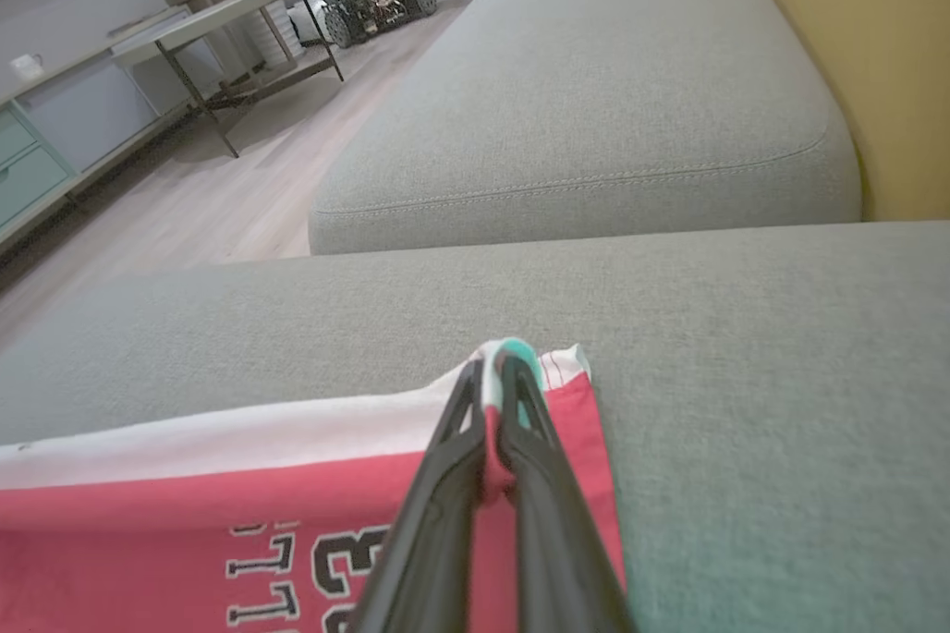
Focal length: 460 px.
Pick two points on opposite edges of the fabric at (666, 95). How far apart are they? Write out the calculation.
Actual size ~ 49.2 cm
Endpoints: (374, 114), (825, 86)
Apparent size = sqrt((825 - 374)**2 + (114 - 86)**2) = 452 px
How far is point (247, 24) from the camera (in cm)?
275.0
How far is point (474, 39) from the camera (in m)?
0.689
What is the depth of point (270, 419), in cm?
19.3
